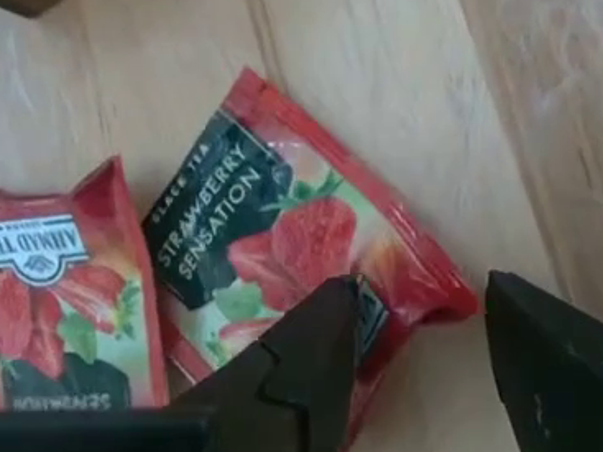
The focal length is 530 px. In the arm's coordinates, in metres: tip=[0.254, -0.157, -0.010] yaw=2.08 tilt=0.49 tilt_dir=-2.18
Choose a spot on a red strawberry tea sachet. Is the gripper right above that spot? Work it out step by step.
Red strawberry tea sachet: at (273, 219)
Going straight down, the gripper lands at: (416, 287)
Gap right in the image ≈ -0.030 m
Gap up in the image ≈ 0.014 m
Image right, in the arm's axes = (cos(yaw), sin(yaw)) = (cos(2.08), sin(2.08)) = (-0.487, 0.873)
Image up, in the arm's axes = (-sin(yaw), cos(yaw)) = (-0.873, -0.487)
Move = gap right · image right + gap up · image up = -0.030 · (-0.487, 0.873) + 0.014 · (-0.873, -0.487) = (0.002, -0.033) m
New position = tip + move = (0.254, -0.157) + (0.002, -0.033) = (0.256, -0.190) m
Distance to move = √(0.002² + (-0.033)²) = 0.033 m
Lined up (within 0.02 m)? 0.033 ≥ 0.02, so no
